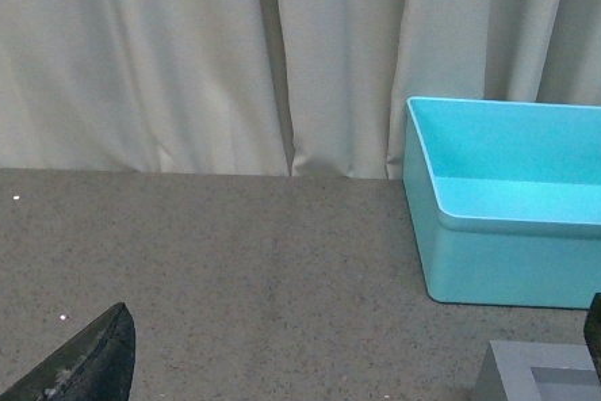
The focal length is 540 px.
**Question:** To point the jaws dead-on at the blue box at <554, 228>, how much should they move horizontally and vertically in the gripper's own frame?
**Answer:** right 18.6 cm, down 15.0 cm

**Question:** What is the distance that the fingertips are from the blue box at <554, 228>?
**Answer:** 36.8 cm

